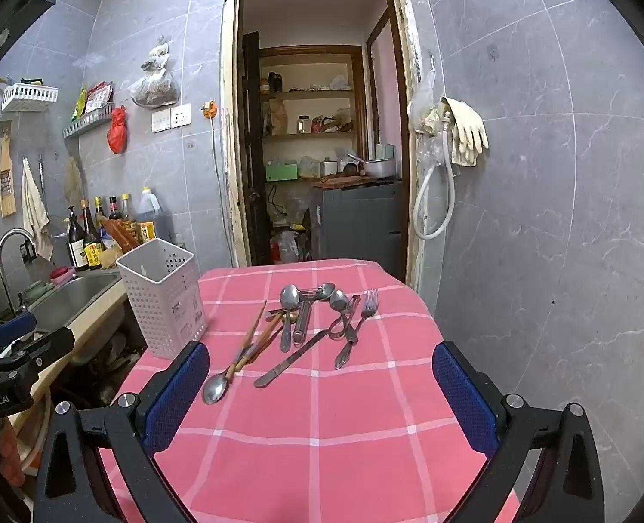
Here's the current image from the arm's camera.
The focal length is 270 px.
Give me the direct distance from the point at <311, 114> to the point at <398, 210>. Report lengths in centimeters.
129.2 cm.
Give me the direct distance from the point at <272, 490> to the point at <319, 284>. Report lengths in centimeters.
42.9 cm.
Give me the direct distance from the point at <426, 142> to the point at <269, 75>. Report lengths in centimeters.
169.2 cm.
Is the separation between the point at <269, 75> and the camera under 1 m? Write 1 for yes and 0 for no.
0
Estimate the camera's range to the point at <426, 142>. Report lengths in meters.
0.879 m.
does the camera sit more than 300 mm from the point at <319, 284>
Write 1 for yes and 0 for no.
1
